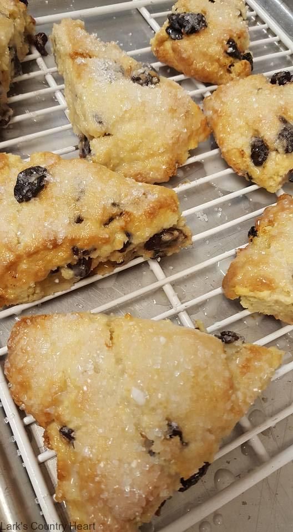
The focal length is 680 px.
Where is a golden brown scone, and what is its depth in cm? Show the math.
Location: (125, 107)
Endpoints: (53, 26), (181, 164)
Apparent span = √((181 - 53)² + (164 - 26)²) = 188 px
Actual span ≈ 8.5 cm
Distance = focal length × actual span / apparent span = 680 × 8.5 / 188 = 30.7 cm
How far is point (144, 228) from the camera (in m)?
0.285
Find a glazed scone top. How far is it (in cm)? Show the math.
Location: (130, 406)
Endpoints: (19, 404), (254, 397)
Apparent span = √((254 - 19)² + (404 - 397)²) = 235 px
Actual span ≈ 8.6 cm
Distance = focal length × actual span / apparent span = 680 × 8.6 / 235 = 24.9 cm
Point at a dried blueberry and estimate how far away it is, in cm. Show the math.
Location: (185, 24)
Endpoints: (166, 28), (206, 20)
Apparent span = √((206 - 166)² + (28 - 20)²) = 41 px
Actual span ≈ 2.0 cm
Distance = focal length × actual span / apparent span = 680 × 2.0 / 41 = 33.2 cm
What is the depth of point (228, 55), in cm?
33.9
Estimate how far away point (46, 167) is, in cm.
28.6
